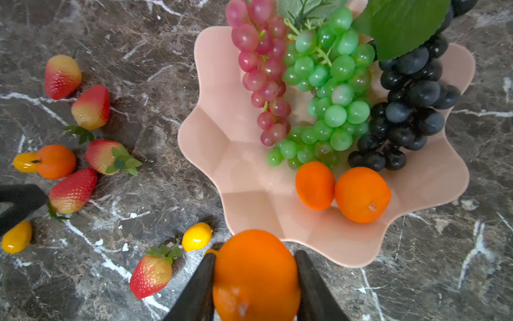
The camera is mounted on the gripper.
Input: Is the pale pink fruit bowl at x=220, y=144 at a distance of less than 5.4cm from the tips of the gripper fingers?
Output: No
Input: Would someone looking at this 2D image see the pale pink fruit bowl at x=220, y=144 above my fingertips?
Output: Yes
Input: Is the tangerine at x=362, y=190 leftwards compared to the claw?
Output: No
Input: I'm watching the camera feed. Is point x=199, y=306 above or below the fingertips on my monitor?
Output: Below
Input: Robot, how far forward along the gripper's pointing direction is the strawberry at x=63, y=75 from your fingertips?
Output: 20.4cm
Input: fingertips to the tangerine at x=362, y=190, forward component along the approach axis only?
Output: 5.7cm
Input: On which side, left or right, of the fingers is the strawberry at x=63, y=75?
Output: Left
